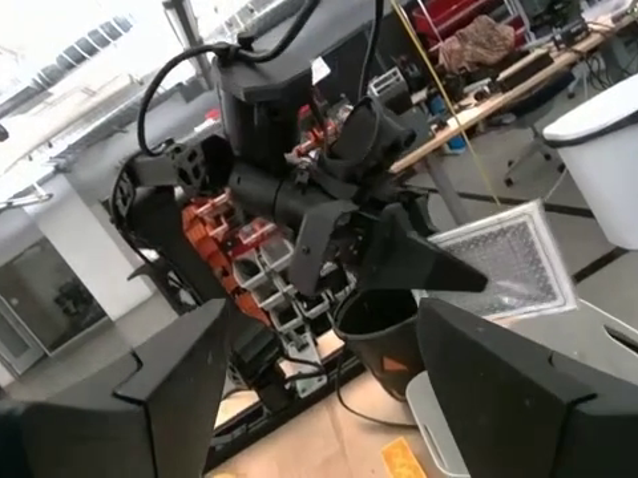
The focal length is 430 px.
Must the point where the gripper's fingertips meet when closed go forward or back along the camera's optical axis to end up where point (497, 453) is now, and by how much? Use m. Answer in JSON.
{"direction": "back", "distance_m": 0.034}

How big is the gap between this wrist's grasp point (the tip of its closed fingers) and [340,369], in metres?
0.59

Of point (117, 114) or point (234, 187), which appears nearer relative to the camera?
point (234, 187)

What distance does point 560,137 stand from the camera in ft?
5.99

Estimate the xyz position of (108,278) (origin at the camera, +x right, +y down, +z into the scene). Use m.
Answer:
(-2.513, 0.467, 4.887)

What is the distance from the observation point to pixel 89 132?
4.35 metres

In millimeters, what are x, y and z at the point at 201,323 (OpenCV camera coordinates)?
(-24, 17, 86)

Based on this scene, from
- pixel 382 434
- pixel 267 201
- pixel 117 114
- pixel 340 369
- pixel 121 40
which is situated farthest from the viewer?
pixel 117 114

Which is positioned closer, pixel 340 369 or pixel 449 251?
pixel 449 251

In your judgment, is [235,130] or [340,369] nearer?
[235,130]

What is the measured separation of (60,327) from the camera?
15.445 feet

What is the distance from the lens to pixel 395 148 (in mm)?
308

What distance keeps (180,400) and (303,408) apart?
2.104 feet

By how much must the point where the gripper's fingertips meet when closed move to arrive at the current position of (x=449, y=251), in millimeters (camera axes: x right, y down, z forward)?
(84, -11, 179)

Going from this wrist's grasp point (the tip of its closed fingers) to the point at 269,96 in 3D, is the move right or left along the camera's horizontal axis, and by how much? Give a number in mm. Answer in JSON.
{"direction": "left", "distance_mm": 35}

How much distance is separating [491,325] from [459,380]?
0.50 inches

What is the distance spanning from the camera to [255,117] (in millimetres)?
299

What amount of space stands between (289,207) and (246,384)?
41.8 centimetres

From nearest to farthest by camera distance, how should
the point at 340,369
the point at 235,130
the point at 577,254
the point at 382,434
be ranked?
the point at 235,130
the point at 382,434
the point at 340,369
the point at 577,254

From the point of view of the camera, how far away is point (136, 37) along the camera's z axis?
3685 mm

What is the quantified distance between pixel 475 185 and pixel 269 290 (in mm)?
2017

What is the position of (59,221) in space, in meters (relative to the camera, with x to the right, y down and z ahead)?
(-2.990, -0.208, 4.660)

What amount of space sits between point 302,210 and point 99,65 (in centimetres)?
423.8

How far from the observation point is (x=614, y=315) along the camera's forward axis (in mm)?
1683

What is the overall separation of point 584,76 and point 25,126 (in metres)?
4.48

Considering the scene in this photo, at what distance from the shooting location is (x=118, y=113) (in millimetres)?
4363

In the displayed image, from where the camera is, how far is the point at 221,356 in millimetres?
91
